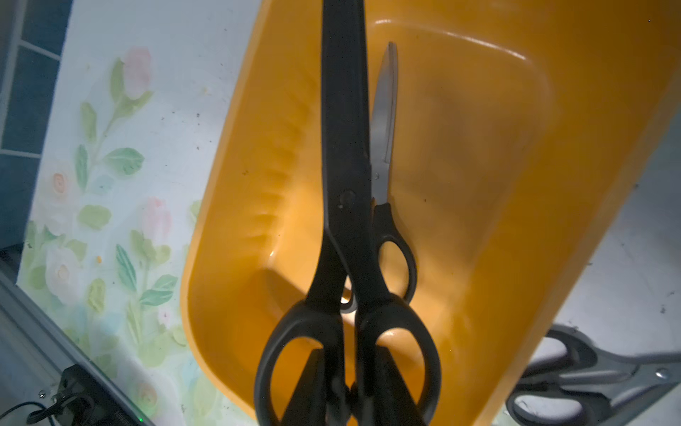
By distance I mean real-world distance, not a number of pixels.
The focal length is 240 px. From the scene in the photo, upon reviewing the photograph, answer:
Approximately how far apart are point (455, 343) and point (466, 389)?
2.8 centimetres

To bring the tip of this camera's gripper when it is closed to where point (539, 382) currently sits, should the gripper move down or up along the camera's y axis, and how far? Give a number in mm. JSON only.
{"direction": "down", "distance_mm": 43}

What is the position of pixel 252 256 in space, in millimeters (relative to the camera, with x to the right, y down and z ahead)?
(-69, 25, 181)

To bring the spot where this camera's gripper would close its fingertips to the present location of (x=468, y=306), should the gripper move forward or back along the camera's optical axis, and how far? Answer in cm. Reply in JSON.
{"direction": "forward", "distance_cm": 5.9}

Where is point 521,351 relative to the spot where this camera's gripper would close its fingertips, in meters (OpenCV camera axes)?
(0.078, 0.003, 0.010)

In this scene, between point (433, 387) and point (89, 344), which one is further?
point (89, 344)

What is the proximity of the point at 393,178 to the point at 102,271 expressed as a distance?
12.73 inches

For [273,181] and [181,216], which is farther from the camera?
[181,216]

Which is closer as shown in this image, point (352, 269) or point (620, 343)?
point (352, 269)

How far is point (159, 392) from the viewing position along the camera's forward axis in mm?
247

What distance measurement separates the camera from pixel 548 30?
0.135m

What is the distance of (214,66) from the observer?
0.684 feet

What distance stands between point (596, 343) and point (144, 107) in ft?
1.293

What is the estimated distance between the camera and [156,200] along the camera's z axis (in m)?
0.233

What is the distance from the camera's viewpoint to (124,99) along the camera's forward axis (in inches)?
9.44

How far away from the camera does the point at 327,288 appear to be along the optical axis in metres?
0.083

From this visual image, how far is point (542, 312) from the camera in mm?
102

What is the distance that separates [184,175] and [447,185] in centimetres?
22.7

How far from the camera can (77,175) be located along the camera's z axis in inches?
10.41

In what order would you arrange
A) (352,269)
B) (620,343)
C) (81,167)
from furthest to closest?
1. (81,167)
2. (620,343)
3. (352,269)

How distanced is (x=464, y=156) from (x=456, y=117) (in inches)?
0.95

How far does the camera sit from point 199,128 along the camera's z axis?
215mm

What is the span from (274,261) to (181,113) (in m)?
0.157

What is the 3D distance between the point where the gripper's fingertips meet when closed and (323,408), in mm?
26

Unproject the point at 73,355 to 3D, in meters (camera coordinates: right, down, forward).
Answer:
(-0.320, 0.148, 0.282)

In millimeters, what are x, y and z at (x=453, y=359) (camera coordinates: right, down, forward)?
(67, 80, 147)

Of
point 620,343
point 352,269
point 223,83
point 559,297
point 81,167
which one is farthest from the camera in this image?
point 81,167
